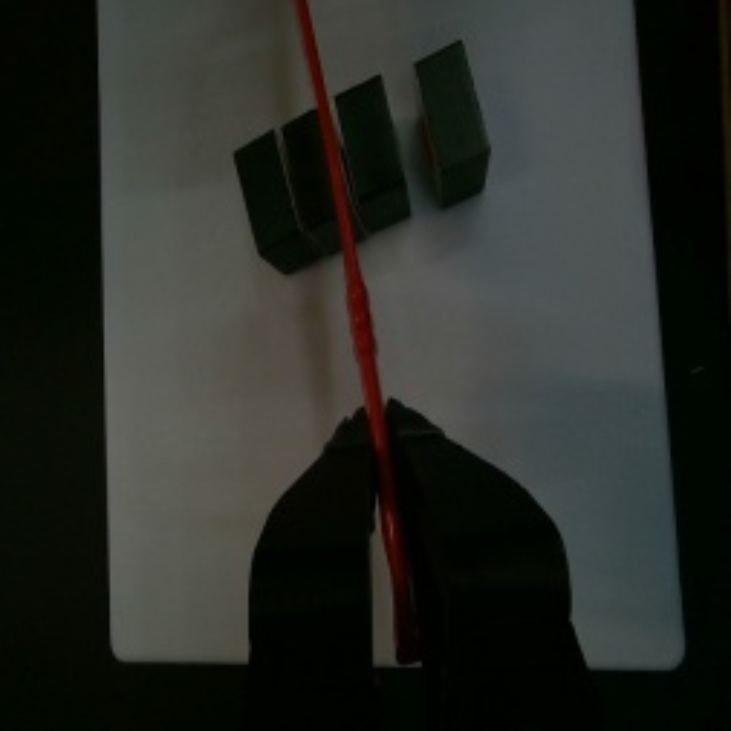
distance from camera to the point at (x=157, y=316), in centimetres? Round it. I'd say 24 cm.
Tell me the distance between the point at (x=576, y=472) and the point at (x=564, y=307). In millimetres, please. Close to 56 mm.
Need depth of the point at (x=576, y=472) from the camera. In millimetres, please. I'd say 199 mm.
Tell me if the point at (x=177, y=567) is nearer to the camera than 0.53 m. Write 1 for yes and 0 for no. 1
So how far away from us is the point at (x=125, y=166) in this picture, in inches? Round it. I'd estimate 10 in.
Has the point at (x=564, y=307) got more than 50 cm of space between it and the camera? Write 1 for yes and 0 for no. 0
